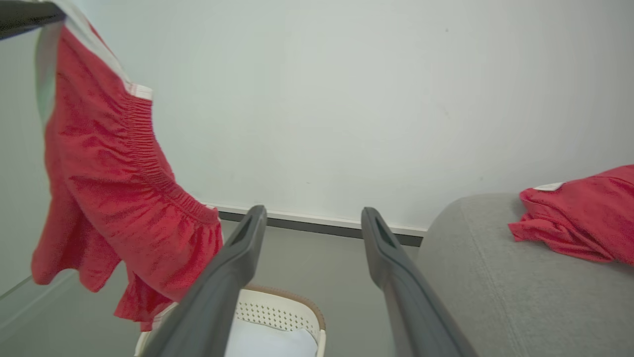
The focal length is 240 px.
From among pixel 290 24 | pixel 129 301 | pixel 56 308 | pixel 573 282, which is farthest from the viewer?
pixel 56 308

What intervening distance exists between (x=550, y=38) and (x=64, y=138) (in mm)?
773

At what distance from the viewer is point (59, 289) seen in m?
0.690

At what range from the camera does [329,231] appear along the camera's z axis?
84.7 centimetres

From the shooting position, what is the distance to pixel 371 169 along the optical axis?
0.699m

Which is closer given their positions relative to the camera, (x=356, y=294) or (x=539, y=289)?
(x=539, y=289)

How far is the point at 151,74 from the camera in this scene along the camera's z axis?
72.7 centimetres

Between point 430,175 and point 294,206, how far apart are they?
43.7 centimetres

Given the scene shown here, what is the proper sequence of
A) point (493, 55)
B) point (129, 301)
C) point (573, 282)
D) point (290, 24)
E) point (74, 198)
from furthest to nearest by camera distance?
point (290, 24), point (493, 55), point (129, 301), point (573, 282), point (74, 198)

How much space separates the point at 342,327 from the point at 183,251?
467 millimetres

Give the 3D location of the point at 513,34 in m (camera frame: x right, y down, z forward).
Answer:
(0.404, -0.335, 0.471)

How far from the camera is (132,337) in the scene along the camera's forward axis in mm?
561

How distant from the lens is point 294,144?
721 millimetres

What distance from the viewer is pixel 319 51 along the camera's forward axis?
0.583 metres

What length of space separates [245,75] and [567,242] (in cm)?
73.4

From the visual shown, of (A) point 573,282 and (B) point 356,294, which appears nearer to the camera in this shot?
(A) point 573,282

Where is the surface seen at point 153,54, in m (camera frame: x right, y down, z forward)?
(-0.486, -0.424, 0.694)

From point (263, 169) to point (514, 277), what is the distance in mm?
688

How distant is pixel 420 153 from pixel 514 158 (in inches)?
8.76

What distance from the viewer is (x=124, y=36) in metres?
0.685

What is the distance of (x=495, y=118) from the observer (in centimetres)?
55.4

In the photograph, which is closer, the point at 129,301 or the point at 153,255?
the point at 153,255

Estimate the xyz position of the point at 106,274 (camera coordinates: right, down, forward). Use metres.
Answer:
(-0.206, 0.075, 0.228)
